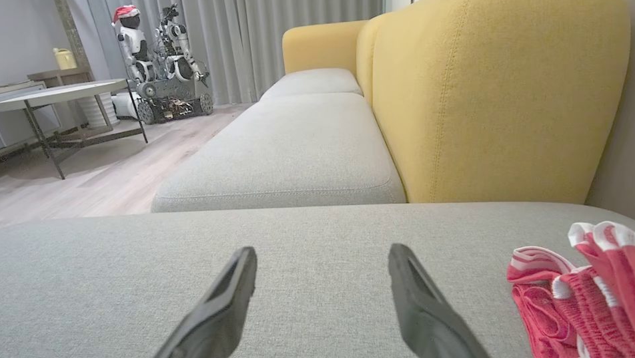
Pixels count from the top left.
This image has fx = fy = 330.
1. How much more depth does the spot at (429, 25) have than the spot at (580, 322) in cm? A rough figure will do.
Around 40 cm
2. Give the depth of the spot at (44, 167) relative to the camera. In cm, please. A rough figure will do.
Around 219 cm
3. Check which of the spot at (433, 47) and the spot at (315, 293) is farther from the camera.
The spot at (433, 47)
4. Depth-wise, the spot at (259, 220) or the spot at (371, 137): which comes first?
The spot at (259, 220)
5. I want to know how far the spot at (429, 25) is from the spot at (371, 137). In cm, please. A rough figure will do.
Around 35 cm
